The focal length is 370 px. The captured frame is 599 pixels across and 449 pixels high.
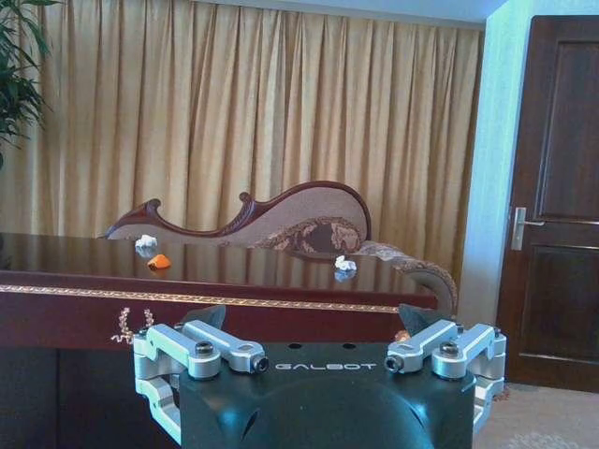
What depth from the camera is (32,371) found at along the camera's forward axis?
1.101 metres

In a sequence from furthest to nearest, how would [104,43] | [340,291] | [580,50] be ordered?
[104,43]
[580,50]
[340,291]

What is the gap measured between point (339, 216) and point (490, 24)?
1637mm

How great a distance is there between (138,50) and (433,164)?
7.934 feet

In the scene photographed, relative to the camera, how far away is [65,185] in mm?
2706

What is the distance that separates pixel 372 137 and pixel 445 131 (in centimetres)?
61.8

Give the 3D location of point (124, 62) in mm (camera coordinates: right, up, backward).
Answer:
(-1265, 1211, -2681)

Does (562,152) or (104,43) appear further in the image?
(104,43)

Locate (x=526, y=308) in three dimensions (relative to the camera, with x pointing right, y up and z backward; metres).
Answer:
(1.299, -0.463, -2.043)

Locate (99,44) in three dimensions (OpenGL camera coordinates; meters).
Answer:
(-1.432, 1.331, -2.654)

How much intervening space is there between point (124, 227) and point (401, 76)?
90.98 inches

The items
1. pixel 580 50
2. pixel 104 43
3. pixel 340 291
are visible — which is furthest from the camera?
pixel 104 43

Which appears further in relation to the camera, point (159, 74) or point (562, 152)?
point (159, 74)

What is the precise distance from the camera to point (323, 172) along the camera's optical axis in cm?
288.4

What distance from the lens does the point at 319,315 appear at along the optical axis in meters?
0.730

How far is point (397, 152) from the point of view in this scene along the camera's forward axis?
288.8cm

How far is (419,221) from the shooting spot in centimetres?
289.3

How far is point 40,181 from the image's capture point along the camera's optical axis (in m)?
2.696

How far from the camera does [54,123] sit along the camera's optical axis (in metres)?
2.676

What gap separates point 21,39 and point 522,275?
3613 mm

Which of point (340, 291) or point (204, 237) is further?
point (204, 237)

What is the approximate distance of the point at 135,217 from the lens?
225.5 centimetres

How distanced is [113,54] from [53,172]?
98.1 cm
